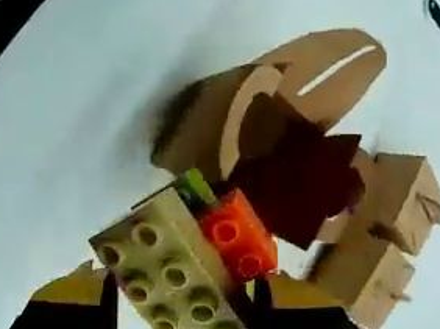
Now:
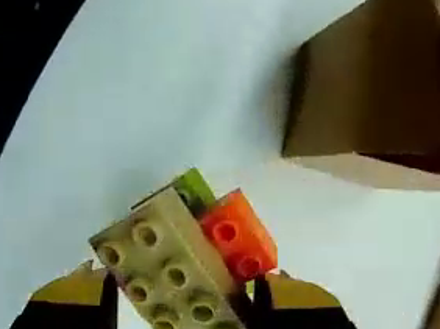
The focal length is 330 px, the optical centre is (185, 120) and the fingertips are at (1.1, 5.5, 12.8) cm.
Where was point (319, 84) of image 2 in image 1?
[193, 122]
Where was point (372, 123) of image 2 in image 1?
[215, 165]
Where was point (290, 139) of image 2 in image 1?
[162, 157]
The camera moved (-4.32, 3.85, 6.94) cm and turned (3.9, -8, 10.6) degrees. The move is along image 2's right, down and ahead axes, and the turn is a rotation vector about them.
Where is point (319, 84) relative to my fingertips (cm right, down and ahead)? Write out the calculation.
Same point in image 1: (193, 122)
Lens distortion: too large to triangulate
Estimated depth ≈ 20.4 cm
Right of the camera ≈ 8.8 cm
Down from the camera ≈ -2.4 cm
Offset = (right, down, depth) − fingertips = (8.8, -2.4, 20.4) − (1.1, 5.5, 12.8) = (7.7, -7.9, 7.6) cm
Between the fingers? no
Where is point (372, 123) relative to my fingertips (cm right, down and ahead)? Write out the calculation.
Same point in image 1: (215, 165)
Lens distortion: too large to triangulate
Estimated depth ≈ 14.5 cm
Right of the camera ≈ 9.3 cm
Down from the camera ≈ 0.2 cm
Offset = (right, down, depth) − fingertips = (9.3, 0.2, 14.5) − (1.1, 5.5, 12.8) = (8.2, -5.3, 1.7) cm
Between the fingers? no
